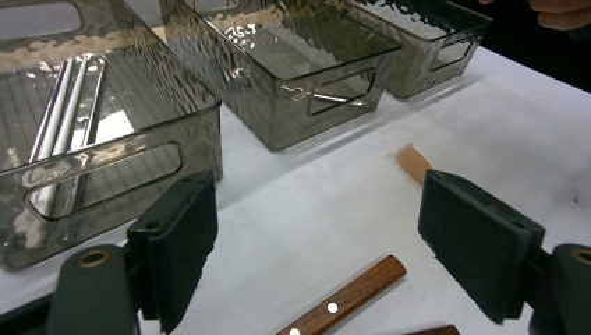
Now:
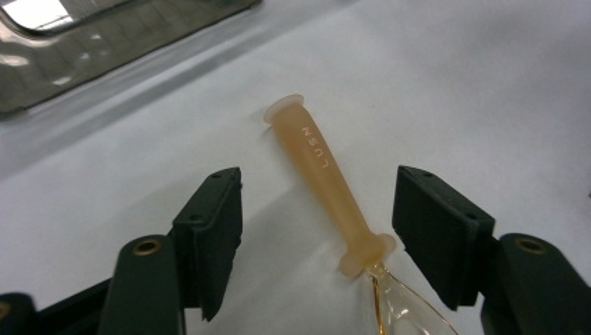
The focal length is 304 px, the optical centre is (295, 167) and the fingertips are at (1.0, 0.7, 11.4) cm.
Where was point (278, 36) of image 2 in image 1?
[387, 123]
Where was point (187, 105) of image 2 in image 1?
[353, 150]
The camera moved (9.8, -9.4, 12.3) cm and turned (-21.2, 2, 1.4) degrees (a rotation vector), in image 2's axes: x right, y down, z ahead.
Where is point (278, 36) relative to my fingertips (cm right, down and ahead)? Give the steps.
In image 1: (387, 123)
Lens distortion: small
With the camera's turn undone = (387, 123) rotated by (21.2, -2, -1.4) degrees = (384, -6)
Disparity in x = 384 - 278 = 106 px
Pixels from centre = 384 - 295 = 89 px
Depth = (focal length * move right - pixels from centre * move ahead) / disparity = (304 * 9.8 - 89 * 12.3) / 106 = (2979.2 - 1094.7) / 106 = 1884.5 / 106 = 17.8 cm
Right of the camera = (x - centre x) * depth / focal length = (278 - 295) * 17.8 / 304 = -1.0 cm
Down from the camera = (y - centre y) * depth / focal length = (36 - 167) * 17.8 / 304 = -7.7 cm
From the fingertips = (right, down, depth) - fingertips = (-1.0, -7.7, 17.8) - (1.0, 0.7, 11.4) = (-2.0, -8.4, 6.4) cm
Between the fingers? no
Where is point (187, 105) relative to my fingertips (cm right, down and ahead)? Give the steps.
In image 1: (353, 150)
Lens distortion: small
With the camera's turn undone = (353, 150) rotated by (21.2, -2, -1.4) degrees = (345, 28)
Disparity in x = 345 - 187 = 158 px
Pixels from centre = 345 - 295 = 50 px
Depth = (focal length * move right - pixels from centre * move ahead) / disparity = (304 * 9.8 - 50 * 12.3) / 158 = (2979.2 - 615) / 158 = 2364.2 / 158 = 15.0 cm
Right of the camera = (x - centre x) * depth / focal length = (187 - 295) * 15.0 / 304 = -5.3 cm
Down from the camera = (y - centre y) * depth / focal length = (105 - 167) * 15.0 / 304 = -3.1 cm
From the fingertips = (right, down, depth) - fingertips = (-5.3, -3.1, 15.0) - (1.0, 0.7, 11.4) = (-6.3, -3.8, 3.6) cm
Between the fingers? no
